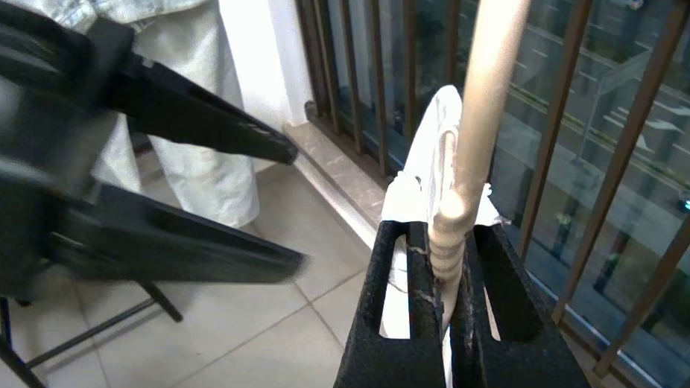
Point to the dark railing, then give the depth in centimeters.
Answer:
(624, 141), 63.7 centimeters

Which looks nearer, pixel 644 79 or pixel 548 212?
pixel 644 79

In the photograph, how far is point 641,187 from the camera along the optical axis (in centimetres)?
65.7

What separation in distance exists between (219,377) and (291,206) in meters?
0.619

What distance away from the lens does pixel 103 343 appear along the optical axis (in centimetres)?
152.2

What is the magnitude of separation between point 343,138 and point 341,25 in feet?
1.234

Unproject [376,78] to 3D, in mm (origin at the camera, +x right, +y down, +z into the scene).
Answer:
(82, -286, 1202)

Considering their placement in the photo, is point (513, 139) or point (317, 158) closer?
point (513, 139)

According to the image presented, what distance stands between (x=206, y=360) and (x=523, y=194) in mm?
1023

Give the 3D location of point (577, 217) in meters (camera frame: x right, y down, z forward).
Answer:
(0.412, 0.041, 0.811)

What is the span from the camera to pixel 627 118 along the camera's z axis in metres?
0.636

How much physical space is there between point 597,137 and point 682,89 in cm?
15.8

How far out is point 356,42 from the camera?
1.238 meters

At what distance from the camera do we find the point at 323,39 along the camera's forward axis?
137.8cm

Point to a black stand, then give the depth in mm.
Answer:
[11,356], 1320 mm

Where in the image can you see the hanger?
(486, 88)

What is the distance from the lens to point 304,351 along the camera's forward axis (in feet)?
4.488

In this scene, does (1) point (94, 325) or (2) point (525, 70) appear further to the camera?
(1) point (94, 325)

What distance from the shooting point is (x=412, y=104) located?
1107mm

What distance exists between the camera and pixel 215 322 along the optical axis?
149.6 cm
